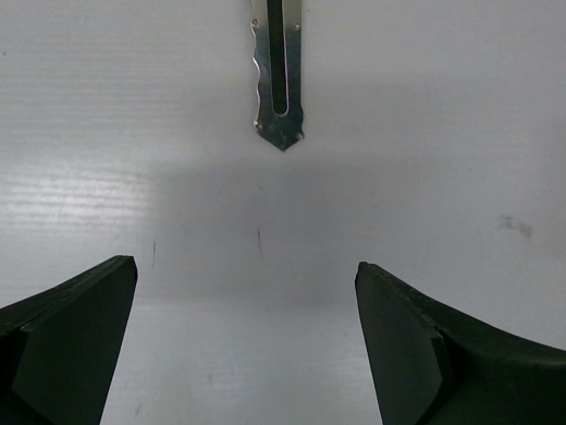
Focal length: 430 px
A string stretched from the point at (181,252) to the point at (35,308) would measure 6.6 inches.
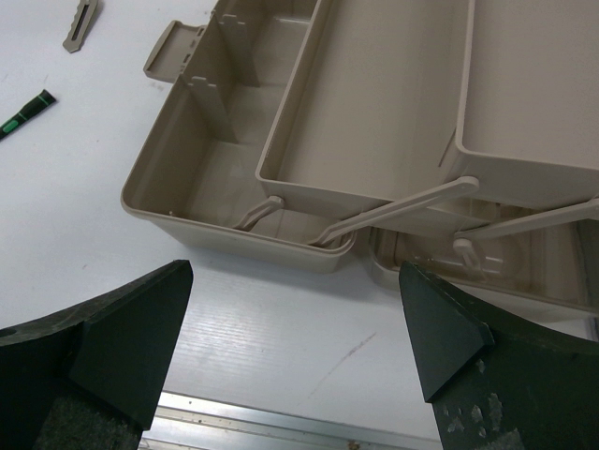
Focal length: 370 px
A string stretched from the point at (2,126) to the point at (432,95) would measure 21.8 inches.
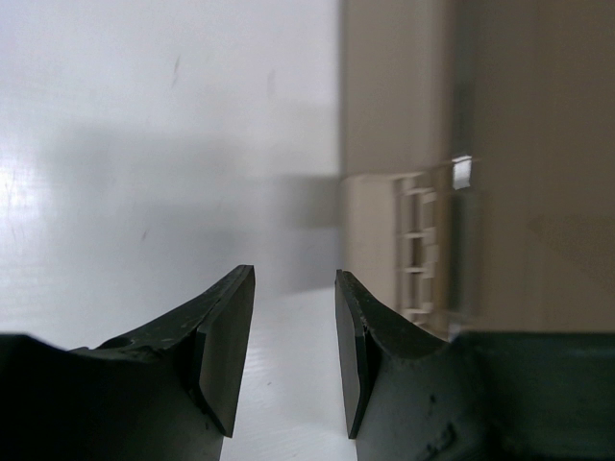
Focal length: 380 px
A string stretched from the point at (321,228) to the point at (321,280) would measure 1.7 inches.
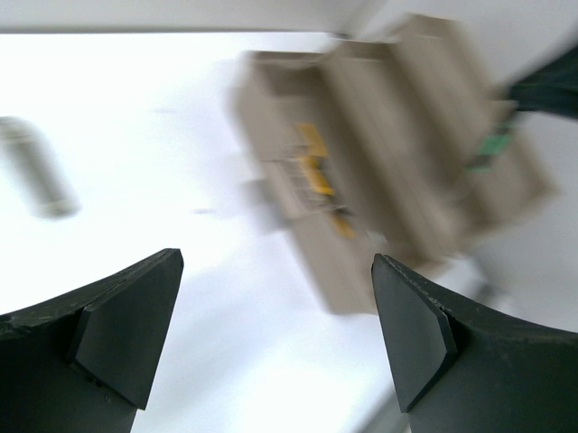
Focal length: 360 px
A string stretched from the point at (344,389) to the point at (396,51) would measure 22.0 inches.
